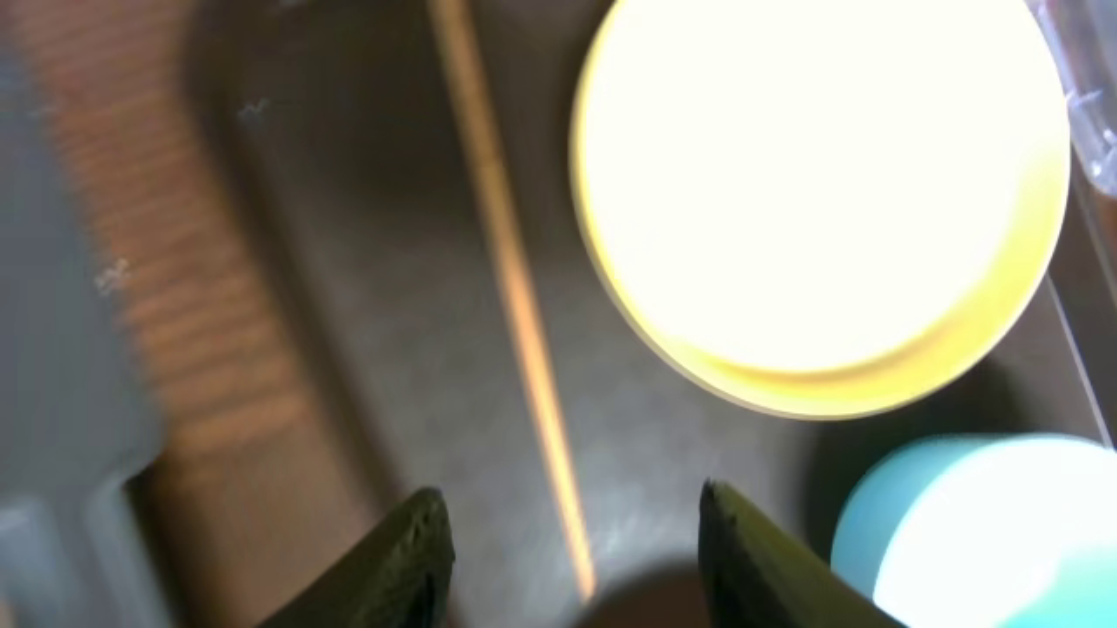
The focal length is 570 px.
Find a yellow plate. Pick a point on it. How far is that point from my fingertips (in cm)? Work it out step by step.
Where the fingertips would meet: pixel (556, 515), depth: about 9.5 cm
Yellow plate: pixel (821, 140), depth: about 21.9 cm
Ahead = object depth - fingertip depth = 21.9 - 9.5 = 12.4 cm
Right of the fingertips: about 10.2 cm
Down from the fingertips: about -10.1 cm
Straight-line distance = sqrt(ahead^2 + right^2 + down^2) = sqrt(12.4^2 + 10.2^2 + (-10.1)^2) = 19.0 cm
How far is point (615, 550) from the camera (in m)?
0.219
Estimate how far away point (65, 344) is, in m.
0.179
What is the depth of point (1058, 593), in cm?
22.3
